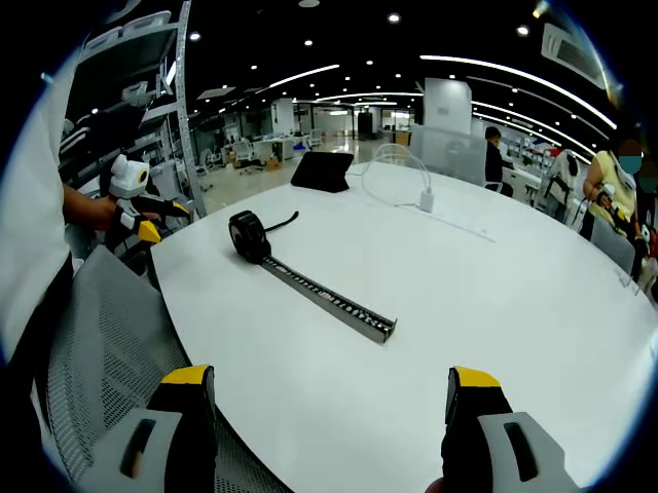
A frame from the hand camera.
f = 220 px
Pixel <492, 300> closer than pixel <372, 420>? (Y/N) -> N
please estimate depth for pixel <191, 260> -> 39.9 centimeters
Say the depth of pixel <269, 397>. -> 18.4 centimeters
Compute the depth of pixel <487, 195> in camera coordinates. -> 69.7 centimeters
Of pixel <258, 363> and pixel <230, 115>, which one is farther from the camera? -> Pixel <230, 115>
